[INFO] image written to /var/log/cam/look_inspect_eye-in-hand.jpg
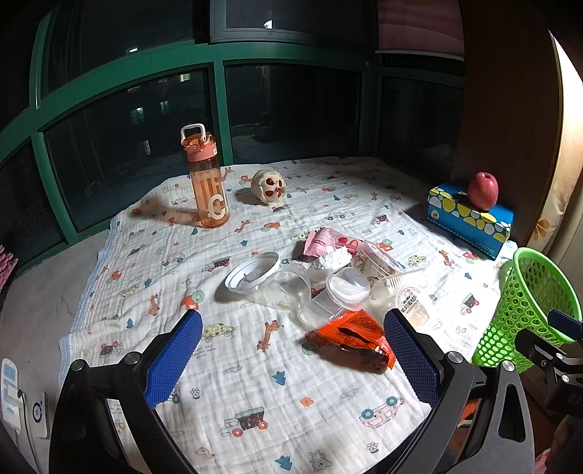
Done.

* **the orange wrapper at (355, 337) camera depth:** 24 centimetres
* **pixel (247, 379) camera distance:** 23 centimetres
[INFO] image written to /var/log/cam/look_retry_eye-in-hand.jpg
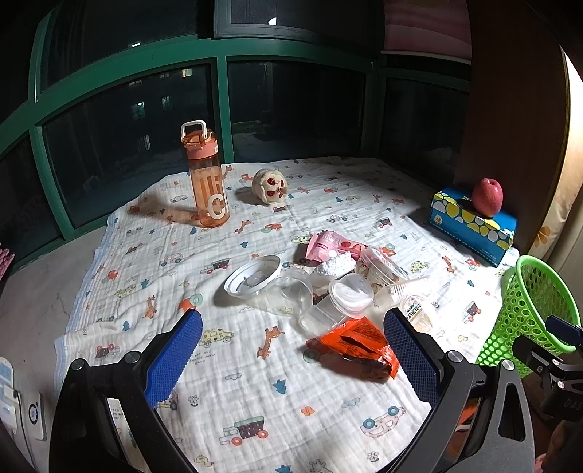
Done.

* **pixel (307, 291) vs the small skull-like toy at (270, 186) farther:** the small skull-like toy at (270, 186)
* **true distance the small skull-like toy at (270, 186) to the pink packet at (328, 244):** 22 centimetres
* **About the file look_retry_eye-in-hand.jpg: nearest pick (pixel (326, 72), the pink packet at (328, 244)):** the pink packet at (328, 244)
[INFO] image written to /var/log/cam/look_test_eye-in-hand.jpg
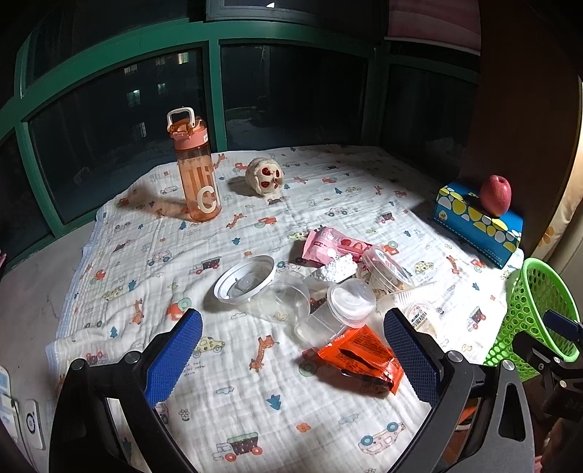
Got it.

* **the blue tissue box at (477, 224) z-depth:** 34 centimetres
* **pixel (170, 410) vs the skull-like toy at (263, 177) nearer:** pixel (170, 410)
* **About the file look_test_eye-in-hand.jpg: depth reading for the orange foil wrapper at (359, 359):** 21 centimetres
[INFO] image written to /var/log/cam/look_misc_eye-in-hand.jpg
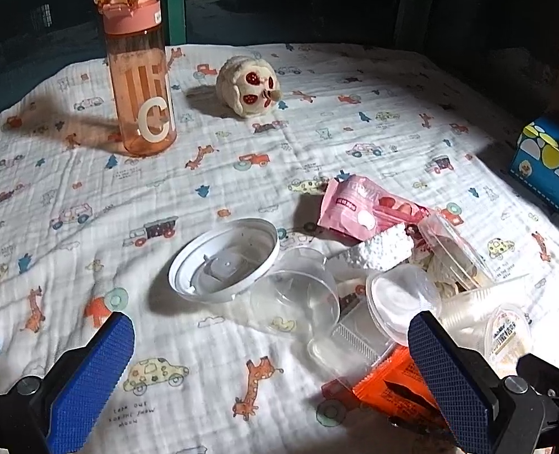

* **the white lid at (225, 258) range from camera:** 29 centimetres
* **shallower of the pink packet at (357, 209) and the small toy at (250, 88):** the pink packet
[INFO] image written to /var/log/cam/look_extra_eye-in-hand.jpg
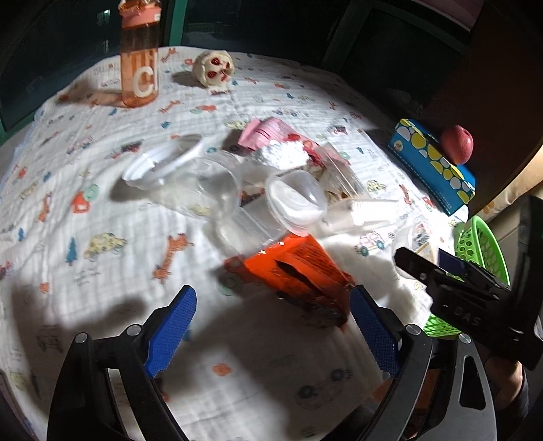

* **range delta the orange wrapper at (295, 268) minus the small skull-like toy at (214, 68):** -14 centimetres
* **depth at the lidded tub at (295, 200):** 19 centimetres
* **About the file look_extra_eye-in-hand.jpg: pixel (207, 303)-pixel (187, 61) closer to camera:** pixel (207, 303)
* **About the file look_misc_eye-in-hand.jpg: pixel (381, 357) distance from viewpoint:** 22 centimetres
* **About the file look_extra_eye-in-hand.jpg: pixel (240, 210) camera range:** 21 centimetres
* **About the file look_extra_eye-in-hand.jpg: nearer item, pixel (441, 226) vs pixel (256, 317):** pixel (256, 317)
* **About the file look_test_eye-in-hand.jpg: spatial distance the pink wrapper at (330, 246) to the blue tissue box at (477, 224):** 33 centimetres
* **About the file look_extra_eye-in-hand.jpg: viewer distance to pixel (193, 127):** 27 centimetres
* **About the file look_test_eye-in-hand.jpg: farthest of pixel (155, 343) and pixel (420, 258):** pixel (420, 258)
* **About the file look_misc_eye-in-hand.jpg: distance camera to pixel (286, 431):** 20 centimetres
